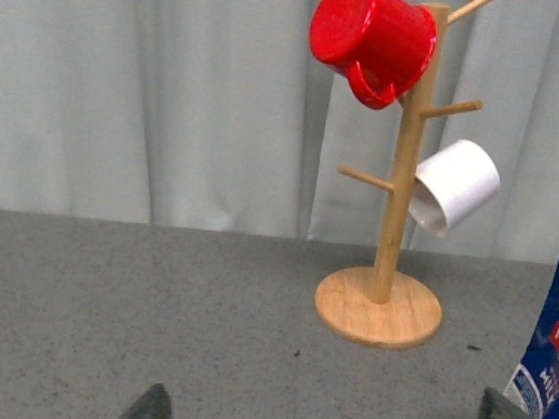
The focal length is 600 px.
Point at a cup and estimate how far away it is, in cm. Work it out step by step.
Position in the image: (370, 34)
Endpoints: (337, 70), (407, 1)
Size in pixels = √((407 - 337)² + (70 - 1)²) = 98 px
Physical size ≈ 6.9 cm
Depth = focal length × physical size / size in pixels = 600 × 6.9 / 98 = 42.2 cm
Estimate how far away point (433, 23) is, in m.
0.44
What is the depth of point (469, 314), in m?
0.62
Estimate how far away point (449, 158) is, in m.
0.53
